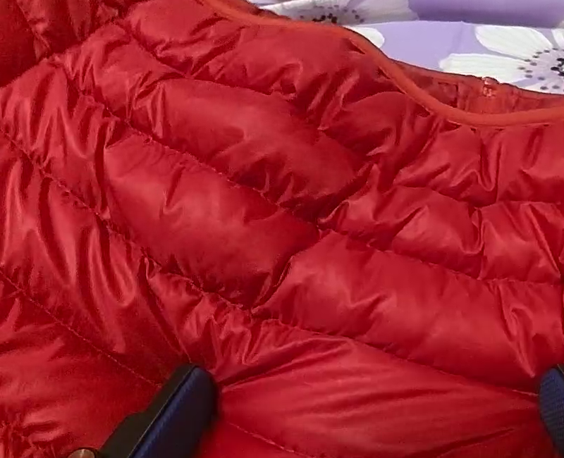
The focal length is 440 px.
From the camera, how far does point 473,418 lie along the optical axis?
3.69 inches

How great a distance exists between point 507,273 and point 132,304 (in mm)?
113

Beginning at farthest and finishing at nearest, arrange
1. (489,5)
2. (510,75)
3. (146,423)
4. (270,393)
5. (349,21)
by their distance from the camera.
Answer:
(349,21), (489,5), (510,75), (270,393), (146,423)

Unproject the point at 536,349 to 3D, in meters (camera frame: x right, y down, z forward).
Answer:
(0.065, 0.032, 0.096)

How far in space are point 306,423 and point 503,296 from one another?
0.064 meters

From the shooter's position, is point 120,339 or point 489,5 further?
point 489,5

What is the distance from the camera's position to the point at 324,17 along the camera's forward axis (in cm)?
47.4

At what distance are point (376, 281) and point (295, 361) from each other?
0.031 m

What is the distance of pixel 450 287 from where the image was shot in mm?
112

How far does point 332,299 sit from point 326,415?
0.031 m

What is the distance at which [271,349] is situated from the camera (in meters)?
0.116

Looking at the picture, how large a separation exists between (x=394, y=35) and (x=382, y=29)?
25 millimetres

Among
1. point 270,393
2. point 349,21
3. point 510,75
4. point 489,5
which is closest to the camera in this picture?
point 270,393

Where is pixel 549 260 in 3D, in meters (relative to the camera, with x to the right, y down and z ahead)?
(0.075, 0.009, 0.106)

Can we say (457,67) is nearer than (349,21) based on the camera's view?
Yes

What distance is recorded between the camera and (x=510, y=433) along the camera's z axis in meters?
0.089

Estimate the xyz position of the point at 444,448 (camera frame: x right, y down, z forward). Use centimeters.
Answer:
(3.7, 5.4, 9.1)

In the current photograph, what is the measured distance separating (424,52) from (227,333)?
335 millimetres

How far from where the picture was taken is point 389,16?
0.424 m

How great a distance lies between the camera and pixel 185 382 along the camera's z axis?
0.102 meters

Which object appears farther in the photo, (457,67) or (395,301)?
(457,67)

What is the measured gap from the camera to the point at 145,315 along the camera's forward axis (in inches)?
5.01

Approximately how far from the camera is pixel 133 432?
0.269 feet
